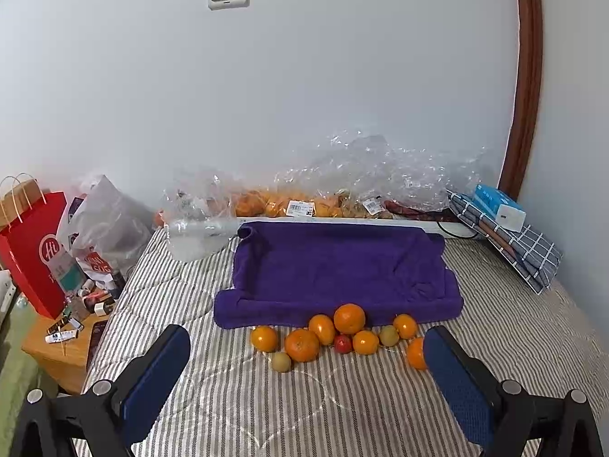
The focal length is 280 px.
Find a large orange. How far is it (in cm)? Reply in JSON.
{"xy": [348, 316], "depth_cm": 33.7}
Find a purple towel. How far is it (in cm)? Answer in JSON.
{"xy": [292, 271], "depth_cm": 46.4}
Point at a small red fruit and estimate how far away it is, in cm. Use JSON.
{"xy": [343, 343], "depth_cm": 33.6}
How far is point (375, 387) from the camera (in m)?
0.298
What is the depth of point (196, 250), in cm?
43.4
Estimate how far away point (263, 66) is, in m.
0.515
